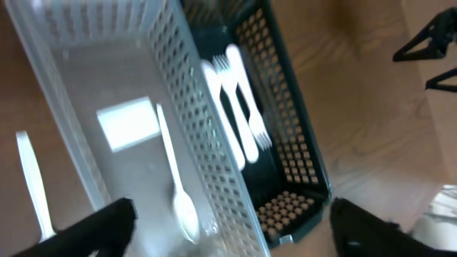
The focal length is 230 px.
[request] Find the white label. Give the pixel, then the depth in inches.
[reply] (128,122), 10.6 inches
